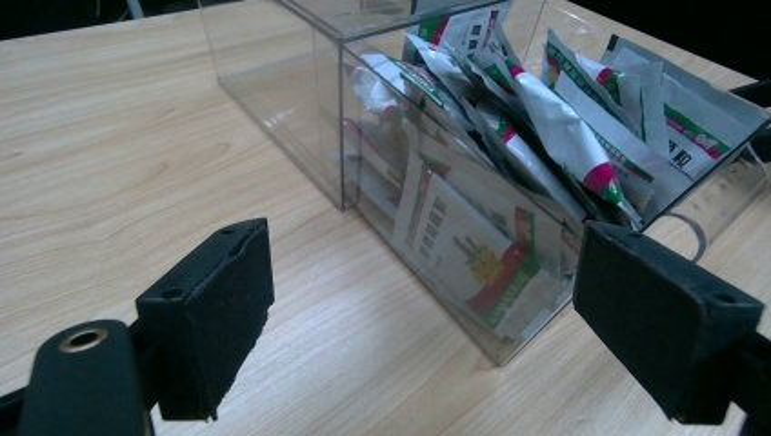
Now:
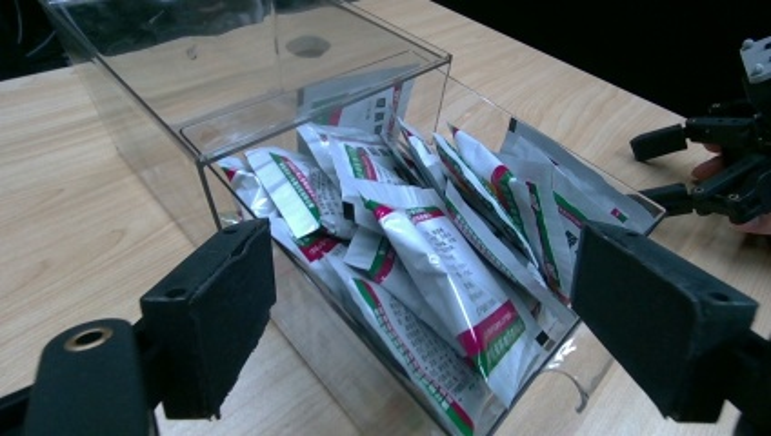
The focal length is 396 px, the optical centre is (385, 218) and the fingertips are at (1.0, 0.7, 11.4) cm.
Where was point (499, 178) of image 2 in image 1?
[605, 78]
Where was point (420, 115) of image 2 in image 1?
[514, 38]
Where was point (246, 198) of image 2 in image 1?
[363, 92]
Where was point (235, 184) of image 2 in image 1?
[353, 80]
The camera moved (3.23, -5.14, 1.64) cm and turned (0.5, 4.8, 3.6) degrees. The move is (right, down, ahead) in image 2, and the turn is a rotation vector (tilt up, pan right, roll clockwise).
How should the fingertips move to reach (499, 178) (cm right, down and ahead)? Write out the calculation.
Match in image 1: (605, 78)
Lens distortion: small
Corrected for the turn = (605, 78) rotated by (-0.5, -4.8, -3.6) degrees = (554, 75)
Parallax in y = 75 - 178 = -103 px
Pixels from centre = 75 - 218 = -143 px
Depth = (focal length * move down - pixels from centre * move ahead) / parallax = (396 * (-5.14) - (-143) * 1.64) / (-103) = (-2035.44 - (-234.52)) / (-103) = -1800.92 / (-103) = 17.5 cm
Right of the camera = (x - centre x) * depth / focal length = (499 - 385) * 17.5 / 396 = 5.0 cm
Down from the camera = (y - centre y) * depth / focal length = (178 - 218) * 17.5 / 396 = -1.8 cm
Offset = (right, down, depth) - fingertips = (5.0, -1.8, 17.5) - (1.0, 0.7, 11.4) = (4.0, -2.5, 6.1) cm
Between the fingers? no
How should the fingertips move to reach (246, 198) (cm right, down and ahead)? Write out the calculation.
Match in image 1: (363, 92)
Lens distortion: small
Corrected for the turn = (363, 92) rotated by (-0.5, -4.8, -3.6) degrees = (322, 97)
Parallax in y = 97 - 198 = -101 px
Pixels from centre = 97 - 218 = -121 px
Depth = (focal length * move down - pixels from centre * move ahead) / parallax = (396 * (-5.14) - (-121) * 1.64) / (-101) = (-2035.44 - (-198.44)) / (-101) = -1837 / (-101) = 18.2 cm
Right of the camera = (x - centre x) * depth / focal length = (246 - 385) * 18.2 / 396 = -6.4 cm
Down from the camera = (y - centre y) * depth / focal length = (198 - 218) * 18.2 / 396 = -0.9 cm
Offset = (right, down, depth) - fingertips = (-6.4, -0.9, 18.2) - (1.0, 0.7, 11.4) = (-7.4, -1.6, 6.8) cm
Between the fingers? no
